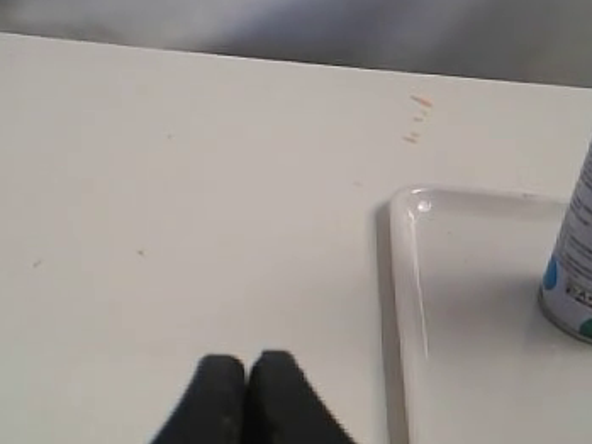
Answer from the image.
[request] Is the point at (345, 319) at a shallower depth than the point at (216, 149)?
[reply] yes
[request] What's the camera depth reading for the point at (475, 249)?
[reply] I'd estimate 47.1 cm.
[request] In this image, which is closer: the point at (370, 5) or the point at (389, 400)?
[reply] That would be the point at (389, 400).
[request] How far away does the point at (577, 380) sit from the point where this was shot?
[reply] About 39.0 cm.
[request] What is the distance between the camera and the point at (565, 356)?
[reply] Depth: 40.3 cm.
